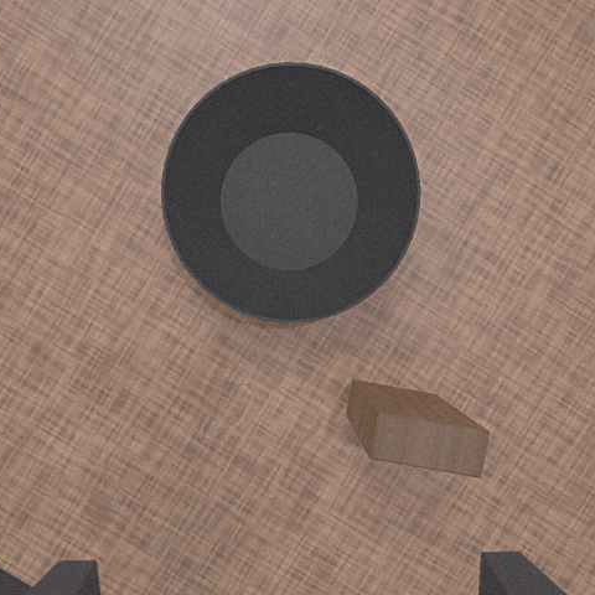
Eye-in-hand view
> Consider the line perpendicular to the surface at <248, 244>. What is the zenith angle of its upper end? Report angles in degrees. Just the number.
0
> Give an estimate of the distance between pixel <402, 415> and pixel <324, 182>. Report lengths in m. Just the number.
0.124
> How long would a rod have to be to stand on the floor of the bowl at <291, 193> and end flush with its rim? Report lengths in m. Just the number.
0.030
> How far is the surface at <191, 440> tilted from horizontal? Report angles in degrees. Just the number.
0
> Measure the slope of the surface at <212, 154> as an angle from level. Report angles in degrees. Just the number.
49
